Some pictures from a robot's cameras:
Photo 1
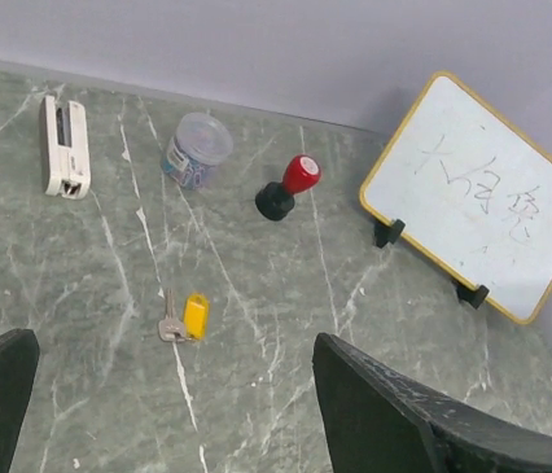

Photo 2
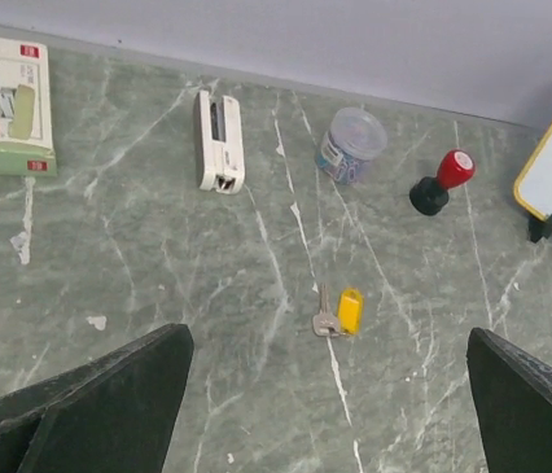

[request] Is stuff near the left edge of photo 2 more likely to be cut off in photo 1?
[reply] Yes
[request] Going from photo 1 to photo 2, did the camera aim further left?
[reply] Yes
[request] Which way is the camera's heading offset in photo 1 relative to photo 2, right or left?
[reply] Right
